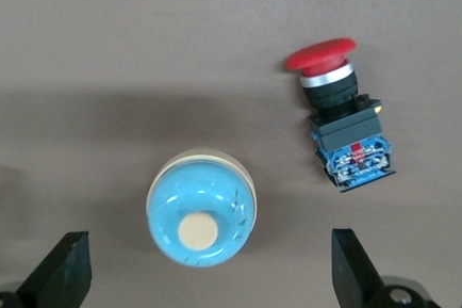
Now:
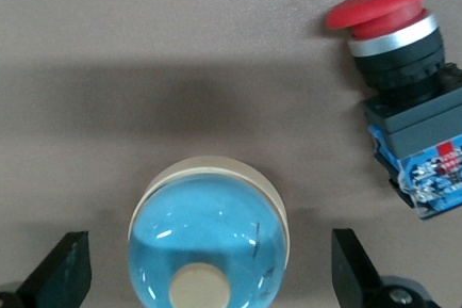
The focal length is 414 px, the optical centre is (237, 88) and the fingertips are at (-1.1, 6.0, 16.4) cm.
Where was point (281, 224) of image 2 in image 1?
[251, 193]
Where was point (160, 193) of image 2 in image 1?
[172, 170]
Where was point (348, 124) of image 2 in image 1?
[299, 131]
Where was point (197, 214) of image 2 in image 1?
[197, 183]
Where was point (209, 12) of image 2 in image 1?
[210, 52]
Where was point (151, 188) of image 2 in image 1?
[165, 167]
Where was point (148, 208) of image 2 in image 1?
[165, 179]
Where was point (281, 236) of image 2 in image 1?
[251, 201]
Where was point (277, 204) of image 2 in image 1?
[249, 181]
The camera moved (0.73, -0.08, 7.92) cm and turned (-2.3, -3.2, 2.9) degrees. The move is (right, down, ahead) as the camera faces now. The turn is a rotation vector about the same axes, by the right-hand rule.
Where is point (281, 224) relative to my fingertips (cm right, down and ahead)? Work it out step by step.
Same point in image 1: (251, 193)
Lens distortion: small
With the camera's turn undone = (251, 193) rotated by (2.3, 3.2, -2.9) degrees = (279, 174)
Disparity in y = 174 − 224 = -50 px
Pixels from centre = 174 − 88 = 86 px
Depth = (focal length × move down − pixels from centre × move ahead) ÷ disparity = (414 × (-0.08) − 86 × 7.92) ÷ (-50) = (-33.12 − 681.12) ÷ (-50) = -714.24 ÷ (-50) = 14.3 cm
Right of the camera = (x − centre x) × depth ÷ focal length = (281 − 237) × 14.3 ÷ 414 = 1.5 cm
Down from the camera = (y − centre y) × depth ÷ focal length = (224 − 88) × 14.3 ÷ 414 = 4.7 cm
Offset = (right, down, depth) − fingertips = (1.5, 4.7, 14.3) − (-1.1, 6.0, 16.4) = (2.6, -1.3, -2.1) cm
If I closed now, would that point be between the fingertips? maybe
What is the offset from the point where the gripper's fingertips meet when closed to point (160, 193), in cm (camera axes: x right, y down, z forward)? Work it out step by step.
Same point in image 1: (172, 170)
Lens distortion: small
With the camera's turn undone = (172, 170) rotated by (2.3, 3.2, -2.9) degrees = (200, 155)
Disparity in x = 200 − 160 = 40 px
Pixels from centre = 200 − 237 = -37 px
Depth = (focal length × move right − pixels from centre × move ahead) ÷ disparity = (414 × 0.73 − (-37) × 7.92) ÷ 40 = (302.22 − (-293.04)) ÷ 40 = 595.26 ÷ 40 = 14.9 cm
Right of the camera = (x − centre x) × depth ÷ focal length = (160 − 237) × 14.9 ÷ 414 = -2.8 cm
Down from the camera = (y − centre y) × depth ÷ focal length = (193 − 88) × 14.9 ÷ 414 = 3.8 cm
Offset = (right, down, depth) − fingertips = (-2.8, 3.8, 14.9) − (-1.1, 6.0, 16.4) = (-1.7, -2.2, -1.5) cm
If I closed now, would that point be between the fingertips? no
